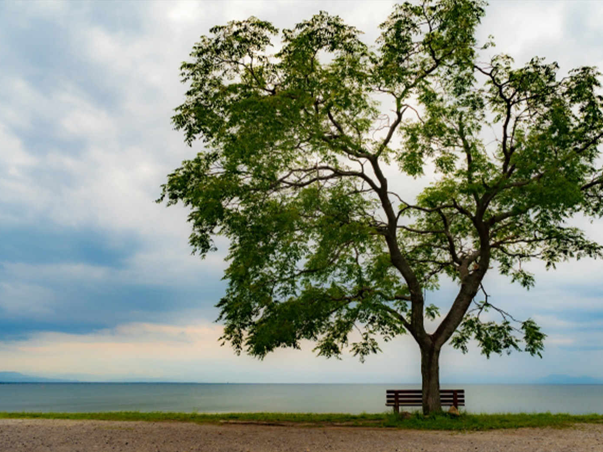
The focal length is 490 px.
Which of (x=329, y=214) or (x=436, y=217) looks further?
(x=436, y=217)

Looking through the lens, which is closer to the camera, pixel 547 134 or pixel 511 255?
pixel 547 134

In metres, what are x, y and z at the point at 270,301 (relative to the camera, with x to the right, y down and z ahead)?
(-1.09, 2.66, 17.14)

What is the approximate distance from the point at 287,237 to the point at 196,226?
4.23 m

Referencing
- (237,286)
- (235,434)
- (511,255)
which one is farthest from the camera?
(511,255)

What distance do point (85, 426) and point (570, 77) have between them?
22.2m

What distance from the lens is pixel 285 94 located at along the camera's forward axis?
57.0 ft

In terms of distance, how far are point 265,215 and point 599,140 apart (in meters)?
14.0

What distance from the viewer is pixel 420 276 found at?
23.0 meters

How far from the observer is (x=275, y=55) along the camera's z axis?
19.0 meters

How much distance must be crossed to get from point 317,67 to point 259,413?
49.8ft

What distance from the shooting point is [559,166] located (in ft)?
58.9

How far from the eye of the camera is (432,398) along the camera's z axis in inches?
767

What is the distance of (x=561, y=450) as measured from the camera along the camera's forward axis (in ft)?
39.6

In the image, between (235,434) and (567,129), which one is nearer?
(235,434)

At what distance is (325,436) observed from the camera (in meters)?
14.5

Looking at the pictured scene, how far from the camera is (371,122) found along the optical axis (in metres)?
20.4

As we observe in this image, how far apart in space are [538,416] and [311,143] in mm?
14526

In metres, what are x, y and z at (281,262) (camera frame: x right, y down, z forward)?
(-0.72, 1.28, 17.21)

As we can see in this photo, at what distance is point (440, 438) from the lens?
14.1m

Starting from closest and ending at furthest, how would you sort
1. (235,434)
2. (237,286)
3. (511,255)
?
(235,434)
(237,286)
(511,255)

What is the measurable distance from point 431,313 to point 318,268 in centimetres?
759

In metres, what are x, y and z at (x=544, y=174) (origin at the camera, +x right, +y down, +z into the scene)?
(8.88, -1.89, 17.78)
